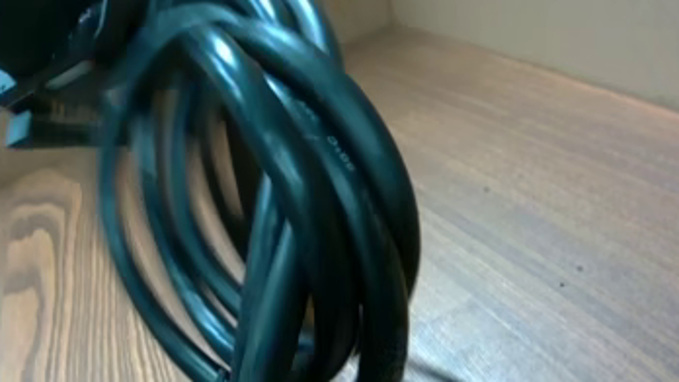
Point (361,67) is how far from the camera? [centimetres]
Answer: Looks like 91.2 cm.
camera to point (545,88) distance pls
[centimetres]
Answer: Roughly 71.8 cm.
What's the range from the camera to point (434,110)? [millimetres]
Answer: About 739 mm.
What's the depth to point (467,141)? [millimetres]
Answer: That's 661 mm.
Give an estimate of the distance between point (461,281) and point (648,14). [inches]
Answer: It comes to 12.2 in.
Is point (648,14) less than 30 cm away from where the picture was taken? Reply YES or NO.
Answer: NO.
